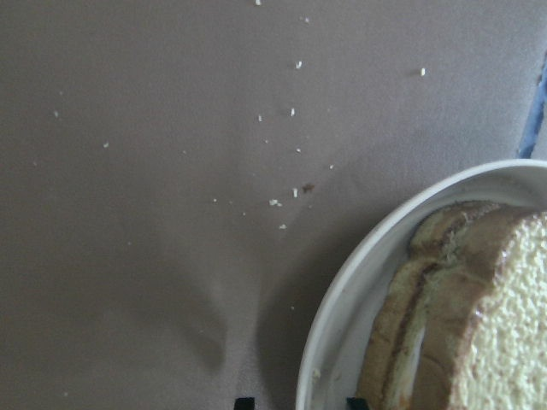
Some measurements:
**So which is further, the spot at pixel column 400, row 301 or the sandwich seen at column 479, row 316? Answer in a sentence.**
For the spot at pixel column 400, row 301 versus the sandwich seen at column 479, row 316, the deeper object is the spot at pixel column 400, row 301.

